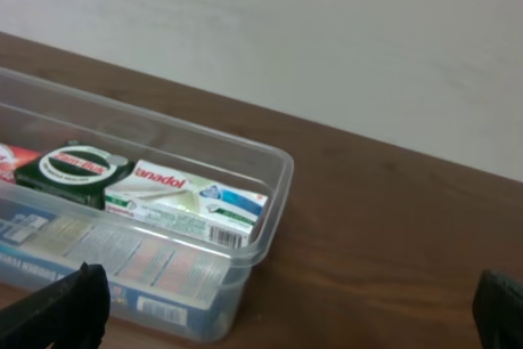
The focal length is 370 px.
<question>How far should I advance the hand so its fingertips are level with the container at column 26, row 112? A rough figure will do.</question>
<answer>Roughly 24 centimeters.</answer>
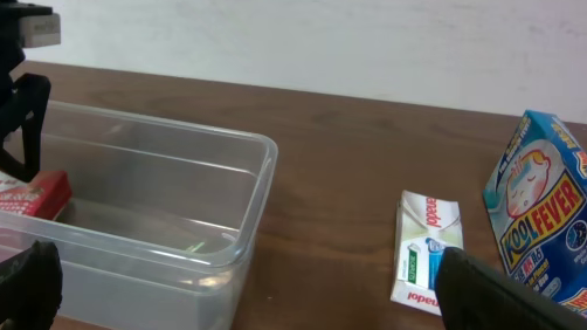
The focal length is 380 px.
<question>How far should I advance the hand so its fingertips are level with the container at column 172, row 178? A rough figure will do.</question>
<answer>Roughly 22 centimeters.</answer>
